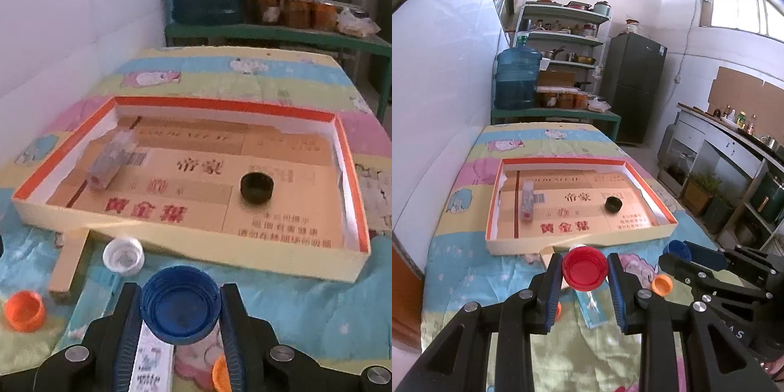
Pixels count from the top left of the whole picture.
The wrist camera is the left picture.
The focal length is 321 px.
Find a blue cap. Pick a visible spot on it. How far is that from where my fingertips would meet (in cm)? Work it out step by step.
Where the fingertips would meet: at (185, 297), depth ≈ 12.9 cm
Blue cap: at (181, 304), depth ≈ 12.1 cm
Ahead = object depth - fingertip depth = 12.1 - 12.9 = -0.8 cm
Right of the fingertips ≈ -0.2 cm
Down from the fingertips ≈ 0.1 cm
Distance = sqrt(ahead^2 + right^2 + down^2) = sqrt((-0.8)^2 + (-0.2)^2 + 0.1^2) = 0.8 cm
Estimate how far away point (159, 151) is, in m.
0.351
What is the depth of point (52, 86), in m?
0.464
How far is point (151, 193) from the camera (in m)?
0.302
